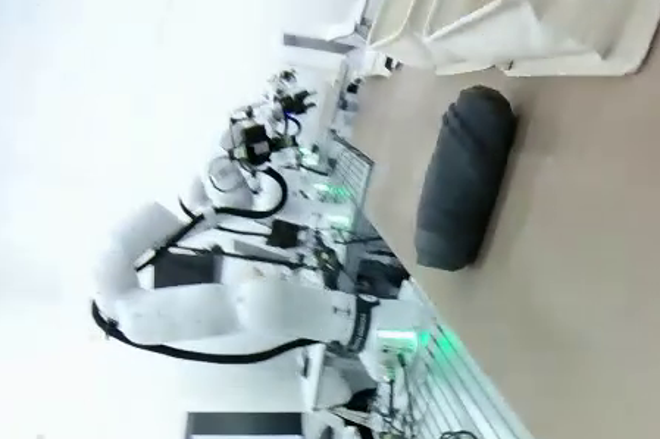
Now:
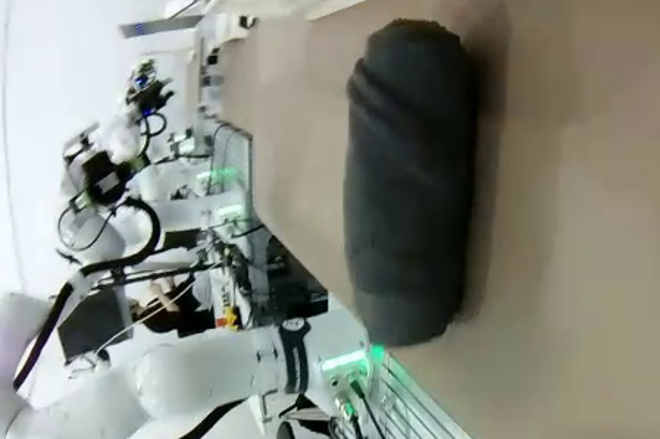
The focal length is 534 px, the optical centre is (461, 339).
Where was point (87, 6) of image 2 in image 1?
[252, 5]
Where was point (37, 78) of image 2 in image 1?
[191, 55]
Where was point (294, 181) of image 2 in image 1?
[399, 186]
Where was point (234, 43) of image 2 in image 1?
[376, 79]
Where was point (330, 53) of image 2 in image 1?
[445, 102]
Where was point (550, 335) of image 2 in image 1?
[515, 268]
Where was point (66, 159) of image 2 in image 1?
[231, 121]
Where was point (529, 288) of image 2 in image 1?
[511, 243]
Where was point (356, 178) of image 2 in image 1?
[435, 166]
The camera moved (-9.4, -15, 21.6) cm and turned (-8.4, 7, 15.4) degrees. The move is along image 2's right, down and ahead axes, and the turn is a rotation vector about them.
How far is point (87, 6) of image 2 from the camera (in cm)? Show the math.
Same point in image 1: (252, 5)
Lens distortion: too large to triangulate
Depth ≈ 271.9 cm
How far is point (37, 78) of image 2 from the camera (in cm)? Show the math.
Same point in image 1: (191, 55)
Lens distortion: too large to triangulate
Depth ≈ 272.1 cm
